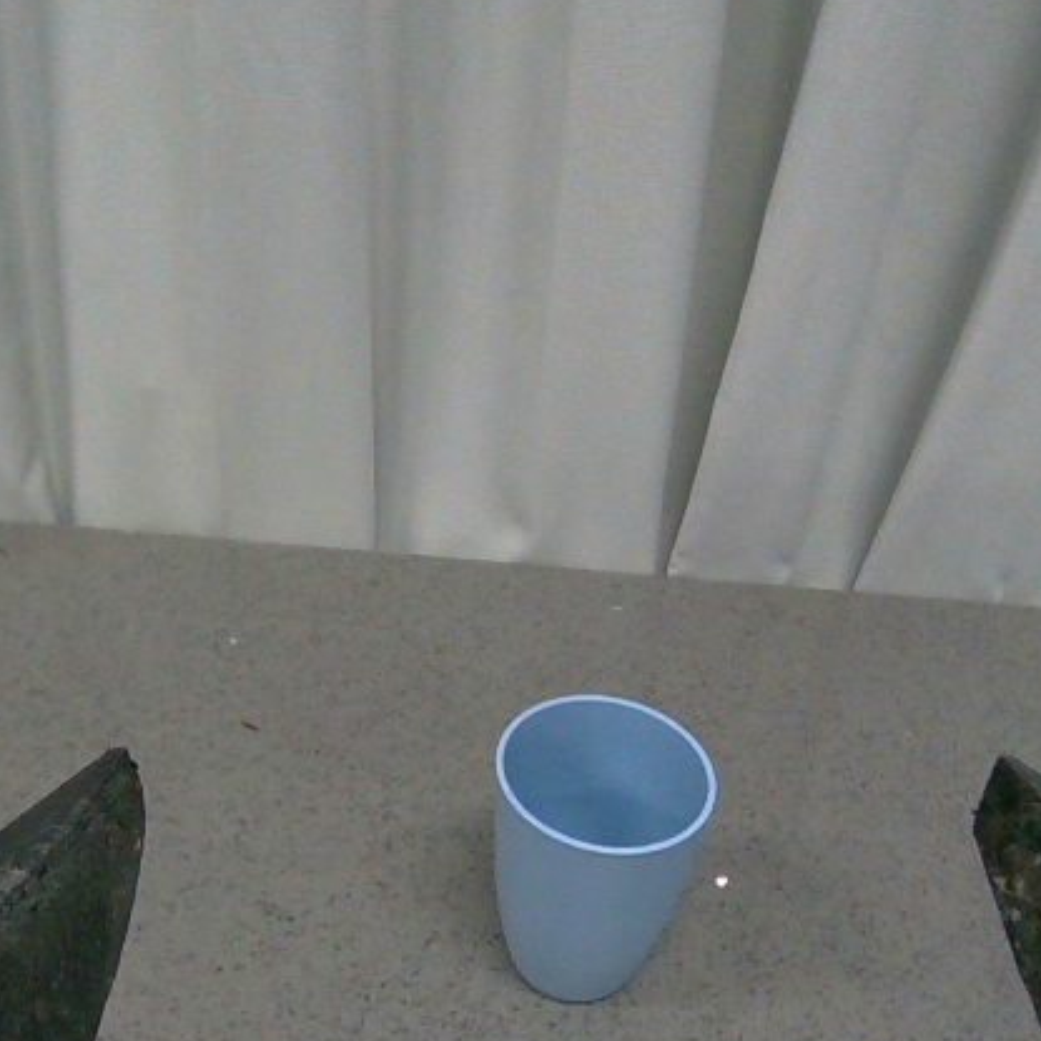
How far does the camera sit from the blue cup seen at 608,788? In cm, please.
Roughly 41 cm.
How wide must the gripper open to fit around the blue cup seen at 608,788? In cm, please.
Close to 7 cm.
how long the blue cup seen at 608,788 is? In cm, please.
It comes to about 11 cm.
